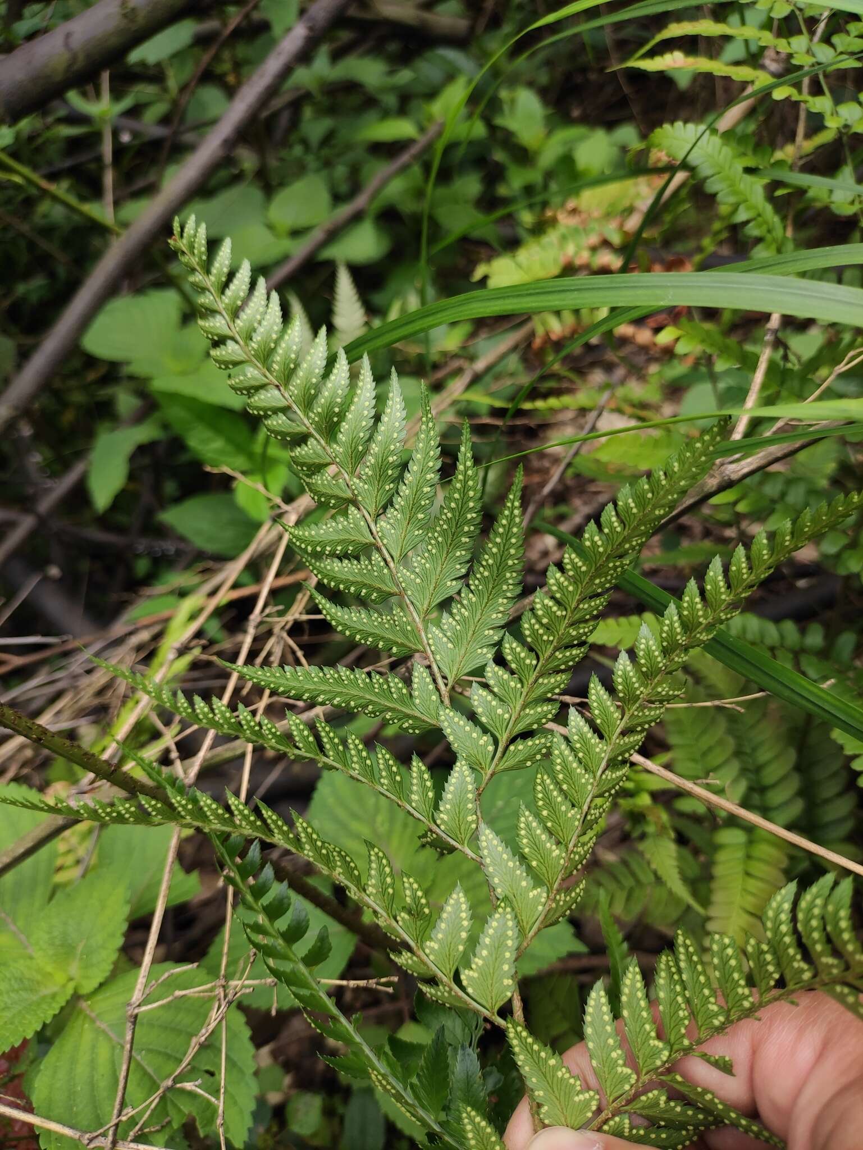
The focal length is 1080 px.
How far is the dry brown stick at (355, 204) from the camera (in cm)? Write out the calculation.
Opposite edges: (268, 284), (443, 125)
Actual size ≈ 17.7 cm
Apparent size = √((443 - 268)² + (284 - 125)²) = 236 px
Depth = focal length · actual size / apparent size = 1080 · 17.7 / 236 = 81.0 cm
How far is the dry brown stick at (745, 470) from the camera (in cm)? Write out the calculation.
Opposite edges: (661, 523), (839, 423)
Actual size ≈ 7.5 cm
Apparent size = √((839 - 661)² + (523 - 423)²) = 204 px
Depth = focal length · actual size / apparent size = 1080 · 7.5 / 204 = 39.7 cm
